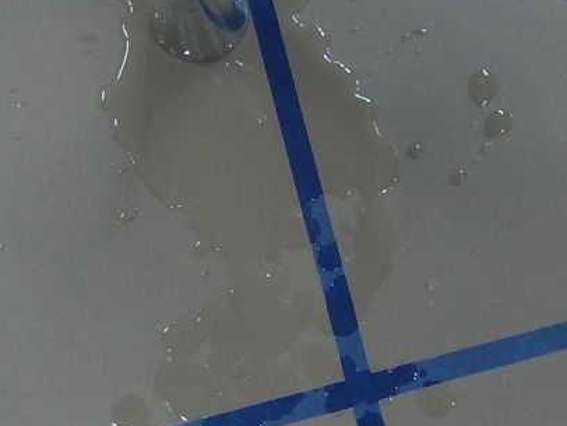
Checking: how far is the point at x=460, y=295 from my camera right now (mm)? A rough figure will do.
about 255 mm
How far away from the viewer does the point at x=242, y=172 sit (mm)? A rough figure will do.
about 267 mm
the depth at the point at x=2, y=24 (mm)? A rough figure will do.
about 281 mm
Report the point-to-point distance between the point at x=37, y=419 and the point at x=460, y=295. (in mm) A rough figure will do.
about 171 mm
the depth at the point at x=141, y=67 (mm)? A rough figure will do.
about 275 mm
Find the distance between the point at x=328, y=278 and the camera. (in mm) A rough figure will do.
about 259 mm
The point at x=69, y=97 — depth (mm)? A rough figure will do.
about 275 mm
